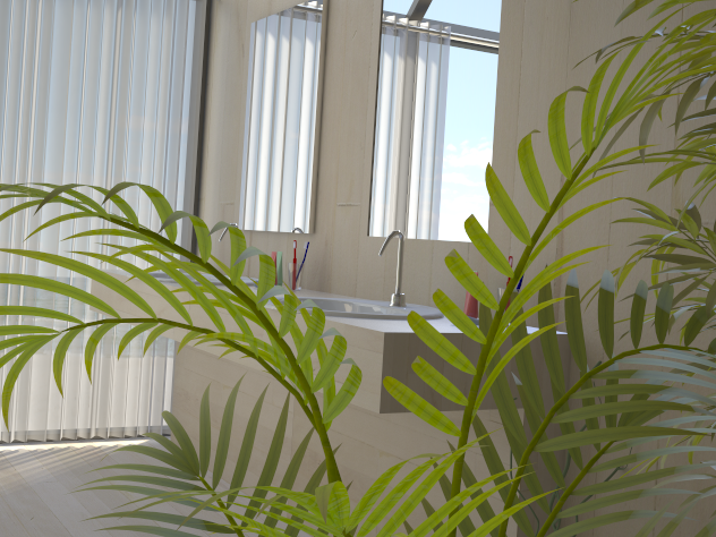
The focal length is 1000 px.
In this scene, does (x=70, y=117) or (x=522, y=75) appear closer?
(x=522, y=75)

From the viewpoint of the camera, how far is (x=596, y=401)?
7.74 feet

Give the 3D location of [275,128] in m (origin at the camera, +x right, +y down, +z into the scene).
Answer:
(-0.32, -0.55, 3.92)

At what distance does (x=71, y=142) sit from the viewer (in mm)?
4271

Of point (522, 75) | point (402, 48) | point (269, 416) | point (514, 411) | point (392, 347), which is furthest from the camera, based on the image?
point (269, 416)

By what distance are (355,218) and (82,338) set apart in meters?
1.58

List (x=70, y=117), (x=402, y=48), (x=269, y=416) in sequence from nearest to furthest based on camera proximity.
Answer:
(x=402, y=48) < (x=269, y=416) < (x=70, y=117)

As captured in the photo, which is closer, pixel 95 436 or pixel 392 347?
pixel 392 347

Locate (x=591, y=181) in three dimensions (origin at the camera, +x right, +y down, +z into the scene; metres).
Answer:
(0.20, -0.07, 0.85)

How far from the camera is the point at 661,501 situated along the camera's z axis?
218cm

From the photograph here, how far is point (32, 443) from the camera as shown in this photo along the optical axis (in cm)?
436

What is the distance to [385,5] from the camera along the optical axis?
10.7ft

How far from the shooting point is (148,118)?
445 centimetres

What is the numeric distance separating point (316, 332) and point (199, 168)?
3963 mm

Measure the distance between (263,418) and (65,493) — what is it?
752 mm

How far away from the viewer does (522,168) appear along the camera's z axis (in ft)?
2.29

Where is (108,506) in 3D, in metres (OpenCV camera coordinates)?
(-0.86, 0.82, 3.47)

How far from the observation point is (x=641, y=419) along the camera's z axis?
105cm

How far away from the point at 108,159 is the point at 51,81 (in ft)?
1.33

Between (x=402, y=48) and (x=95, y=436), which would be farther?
(x=95, y=436)

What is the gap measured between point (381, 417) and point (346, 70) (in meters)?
1.25

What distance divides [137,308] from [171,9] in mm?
1503

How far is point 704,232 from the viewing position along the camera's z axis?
82.6 inches
